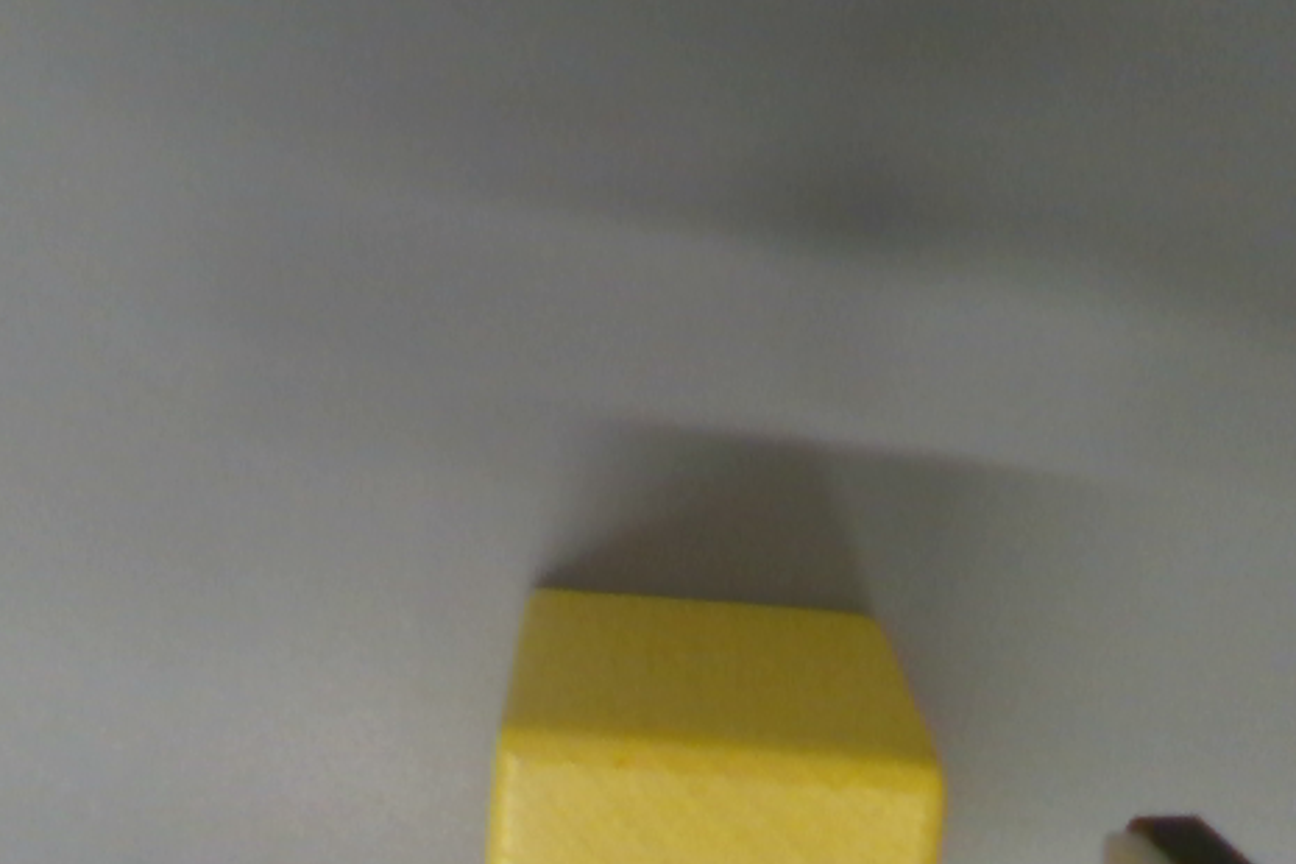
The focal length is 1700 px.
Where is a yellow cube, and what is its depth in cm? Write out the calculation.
Location: (703, 759)
Opposite edges: (497, 752), (932, 752)
Span in pixels = 932 - 497 = 435 px
Real span: about 4.2 cm
Depth = focal length * real span / span in pixels = 1700 * 4.2 / 435 = 16.4 cm
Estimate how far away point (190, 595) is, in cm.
20.8
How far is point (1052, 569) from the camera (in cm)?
20.3
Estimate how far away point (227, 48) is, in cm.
19.9
